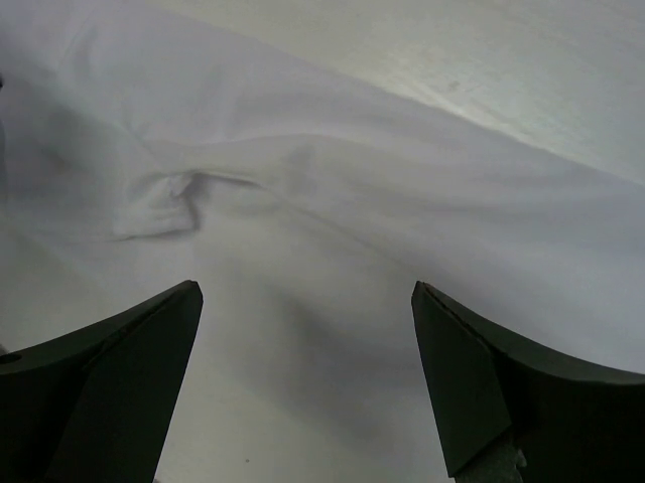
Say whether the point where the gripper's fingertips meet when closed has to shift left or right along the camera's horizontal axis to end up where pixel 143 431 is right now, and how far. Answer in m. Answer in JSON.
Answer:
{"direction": "left", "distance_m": 0.041}

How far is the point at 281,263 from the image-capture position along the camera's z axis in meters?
0.244

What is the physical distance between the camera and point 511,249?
20.9cm

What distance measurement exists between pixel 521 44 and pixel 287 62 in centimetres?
12.4

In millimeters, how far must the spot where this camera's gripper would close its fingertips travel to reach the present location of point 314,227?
90

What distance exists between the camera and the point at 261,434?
26.6cm

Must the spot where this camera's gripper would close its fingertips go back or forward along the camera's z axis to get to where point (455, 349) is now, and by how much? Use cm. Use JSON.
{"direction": "back", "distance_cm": 4.5}

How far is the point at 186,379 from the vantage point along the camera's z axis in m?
0.276

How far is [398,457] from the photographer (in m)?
0.242

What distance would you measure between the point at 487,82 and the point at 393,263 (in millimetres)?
107

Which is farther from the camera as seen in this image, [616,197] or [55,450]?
[616,197]

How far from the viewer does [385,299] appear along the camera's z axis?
23.0 cm

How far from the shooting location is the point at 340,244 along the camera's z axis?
23.3cm

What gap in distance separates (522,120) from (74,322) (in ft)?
1.085

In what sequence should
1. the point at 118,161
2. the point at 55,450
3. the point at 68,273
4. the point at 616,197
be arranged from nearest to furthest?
1. the point at 55,450
2. the point at 616,197
3. the point at 118,161
4. the point at 68,273

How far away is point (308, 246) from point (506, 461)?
0.568 feet

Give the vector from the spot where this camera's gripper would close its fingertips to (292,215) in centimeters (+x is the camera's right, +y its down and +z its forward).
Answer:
(-1.2, -3.6, 8.8)

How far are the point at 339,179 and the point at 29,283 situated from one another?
0.260m

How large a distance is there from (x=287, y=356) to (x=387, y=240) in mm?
98

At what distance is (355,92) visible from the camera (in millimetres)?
219

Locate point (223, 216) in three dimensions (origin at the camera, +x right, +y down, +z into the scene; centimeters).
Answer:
(-6.3, -2.0, 25.1)

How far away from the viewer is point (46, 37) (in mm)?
270

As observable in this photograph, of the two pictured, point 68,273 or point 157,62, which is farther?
point 68,273

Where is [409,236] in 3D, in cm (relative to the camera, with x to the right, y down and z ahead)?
(4.9, -0.6, 22.1)

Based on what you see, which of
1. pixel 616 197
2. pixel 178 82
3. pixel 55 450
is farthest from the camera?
pixel 178 82

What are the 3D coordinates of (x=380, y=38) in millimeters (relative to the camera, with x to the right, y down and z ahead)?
(31, -113, 212)
